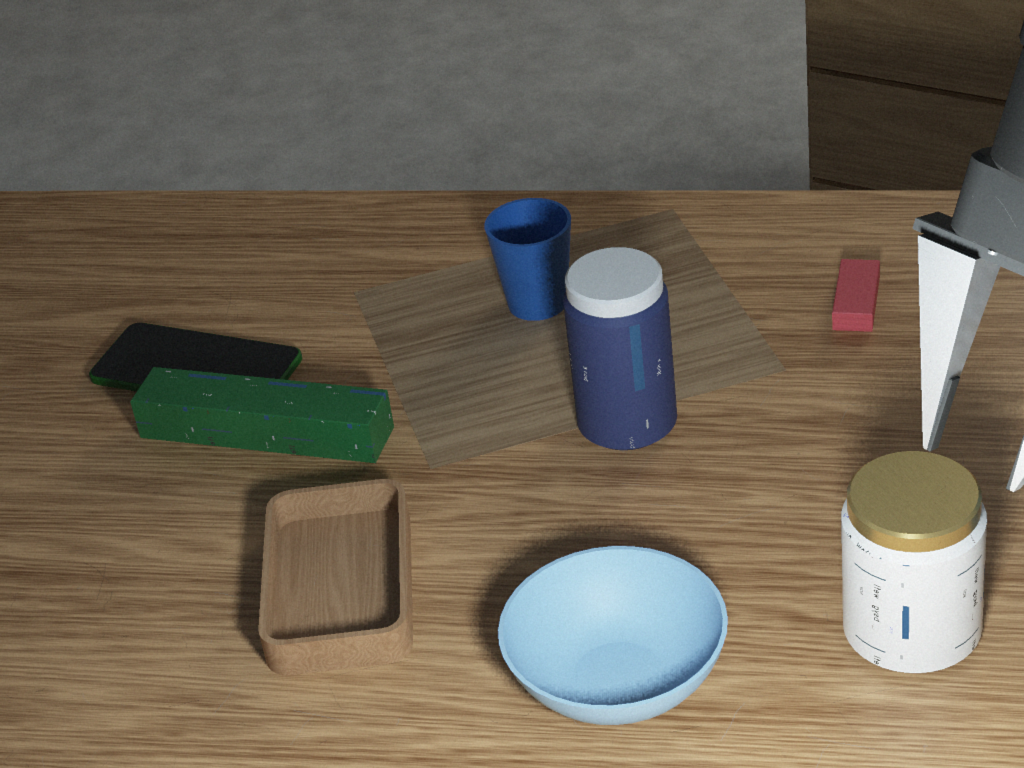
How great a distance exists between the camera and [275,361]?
1609 mm

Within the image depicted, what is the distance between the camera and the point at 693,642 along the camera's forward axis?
51.59 inches

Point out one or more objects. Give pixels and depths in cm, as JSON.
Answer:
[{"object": "block", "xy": [856, 295], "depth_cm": 158.0}, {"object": "jar", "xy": [913, 561], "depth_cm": 122.8}]

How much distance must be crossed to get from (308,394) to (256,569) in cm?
15.3

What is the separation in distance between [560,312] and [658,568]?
0.351m

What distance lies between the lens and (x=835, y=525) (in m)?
1.405

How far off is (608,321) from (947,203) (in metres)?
0.415

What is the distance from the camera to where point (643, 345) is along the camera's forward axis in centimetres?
143.0

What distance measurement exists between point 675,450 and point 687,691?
278mm

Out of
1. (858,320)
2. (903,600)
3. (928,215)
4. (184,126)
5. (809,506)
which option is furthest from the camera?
(184,126)

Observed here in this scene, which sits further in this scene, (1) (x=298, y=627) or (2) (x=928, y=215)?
(1) (x=298, y=627)

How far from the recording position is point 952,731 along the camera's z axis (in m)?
1.250

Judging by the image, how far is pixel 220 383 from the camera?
1.546 m

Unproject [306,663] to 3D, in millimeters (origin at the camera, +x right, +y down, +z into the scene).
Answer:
(-133, 181, 1343)

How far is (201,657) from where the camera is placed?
1371mm

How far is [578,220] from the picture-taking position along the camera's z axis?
5.690 ft

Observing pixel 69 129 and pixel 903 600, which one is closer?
pixel 903 600

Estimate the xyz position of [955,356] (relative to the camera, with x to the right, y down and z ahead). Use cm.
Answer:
(20.2, -1.3, 94.4)
